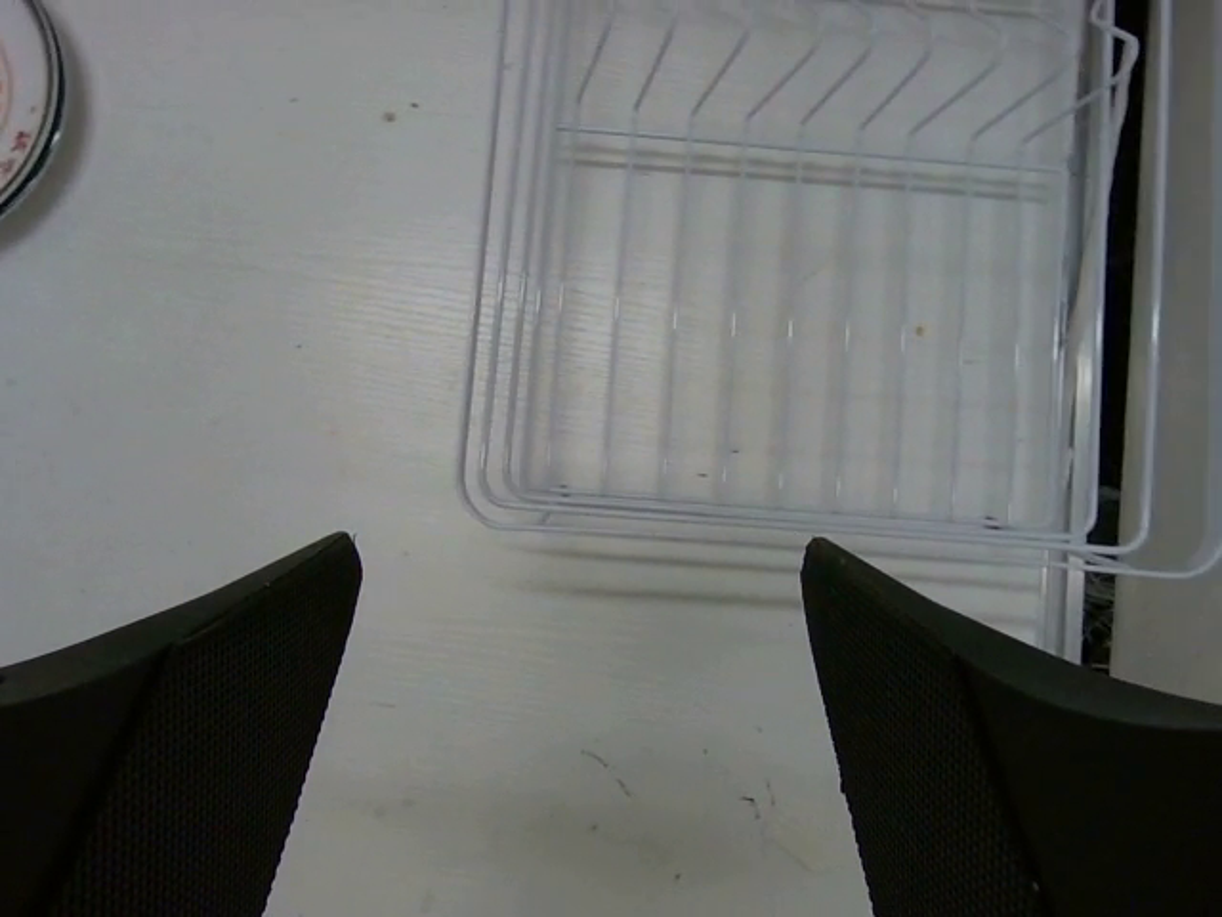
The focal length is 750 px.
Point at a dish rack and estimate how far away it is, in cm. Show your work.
Location: (795, 237)
Endpoints: (480, 241), (1103, 286)
Apparent size = √((1103 - 480)² + (286 - 241)²) = 625 px
Physical size ≈ 35.0 cm
Distance = focal length · physical size / apparent size = 750 · 35.0 / 625 = 42.0 cm
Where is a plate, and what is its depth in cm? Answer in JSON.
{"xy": [31, 62], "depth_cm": 41.6}
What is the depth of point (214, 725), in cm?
9.6
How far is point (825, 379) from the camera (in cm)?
41.2
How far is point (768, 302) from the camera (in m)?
0.415
